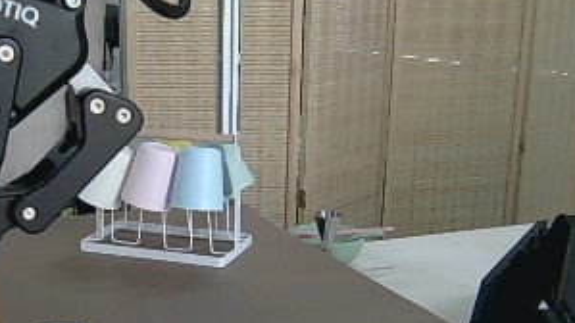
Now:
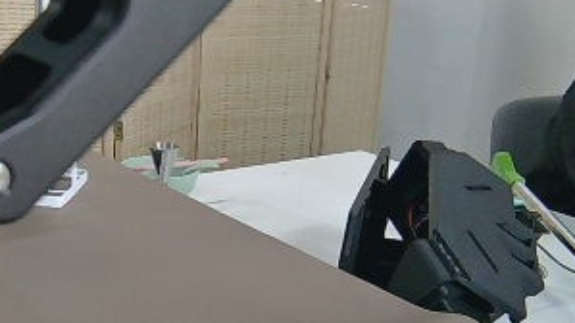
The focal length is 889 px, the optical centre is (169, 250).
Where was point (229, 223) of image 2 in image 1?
[372, 287]
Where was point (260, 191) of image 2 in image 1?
[428, 259]
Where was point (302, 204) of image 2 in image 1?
[468, 274]
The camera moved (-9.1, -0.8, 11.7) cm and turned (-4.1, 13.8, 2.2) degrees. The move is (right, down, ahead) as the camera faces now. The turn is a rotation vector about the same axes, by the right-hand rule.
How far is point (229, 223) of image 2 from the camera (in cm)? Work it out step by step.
Match in image 1: (372, 287)
Lens distortion: small
Without the rotation = (372, 287) rotated by (4.1, -13.8, -2.2) degrees = (154, 219)
Shift in x = 154 - 229 = -75 px
Pixels from centre = 154 - 169 = -15 px
Depth = (focal length * move right - pixels from centre * move ahead) / shift = (889 * (-9.1) - (-15) * 11.7) / (-75) = (-8089.9 - (-175.5)) / (-75) = -7914.4 / (-75) = 105.5 cm
